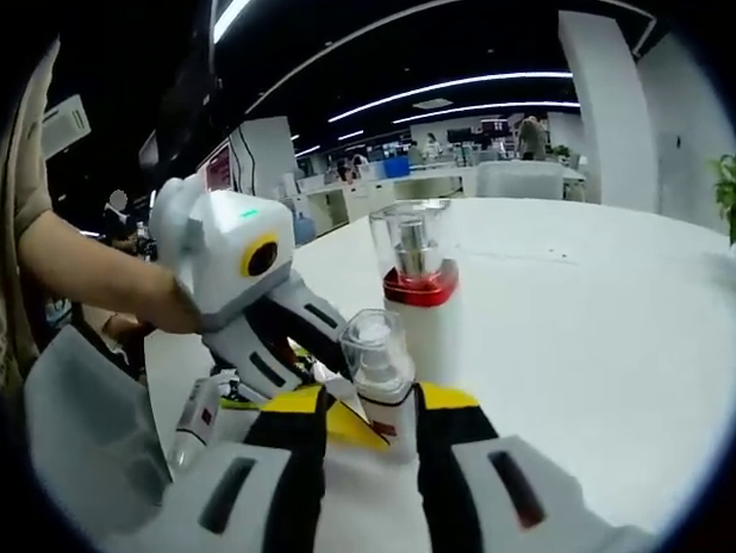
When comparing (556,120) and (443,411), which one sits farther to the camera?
(556,120)

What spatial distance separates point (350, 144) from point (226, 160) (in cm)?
526.3

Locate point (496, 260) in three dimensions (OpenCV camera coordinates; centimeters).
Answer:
(23.1, -2.9, 41.0)

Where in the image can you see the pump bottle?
(418, 300)

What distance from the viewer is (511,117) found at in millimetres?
3924

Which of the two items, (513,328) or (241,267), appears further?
(513,328)

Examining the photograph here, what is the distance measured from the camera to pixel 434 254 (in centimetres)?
12.5

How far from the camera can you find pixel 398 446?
0.450ft

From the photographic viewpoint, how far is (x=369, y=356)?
111 millimetres

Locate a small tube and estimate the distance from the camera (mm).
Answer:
(194, 426), 168 mm

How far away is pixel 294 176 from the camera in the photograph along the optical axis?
405.8cm

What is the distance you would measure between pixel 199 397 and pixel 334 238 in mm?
632

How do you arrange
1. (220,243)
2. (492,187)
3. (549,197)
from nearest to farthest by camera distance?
1. (220,243)
2. (549,197)
3. (492,187)

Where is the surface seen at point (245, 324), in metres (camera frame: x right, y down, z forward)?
(-0.076, 0.030, 0.142)

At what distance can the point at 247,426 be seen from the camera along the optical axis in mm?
197

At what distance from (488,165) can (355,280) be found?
1.013 m

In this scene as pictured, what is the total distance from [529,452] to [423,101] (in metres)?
5.893

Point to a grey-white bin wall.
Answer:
[75, 432]

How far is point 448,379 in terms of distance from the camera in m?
0.150

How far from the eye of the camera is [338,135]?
4.940 metres

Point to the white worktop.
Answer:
(611,336)

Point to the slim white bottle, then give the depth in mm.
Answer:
(375, 372), 113 mm
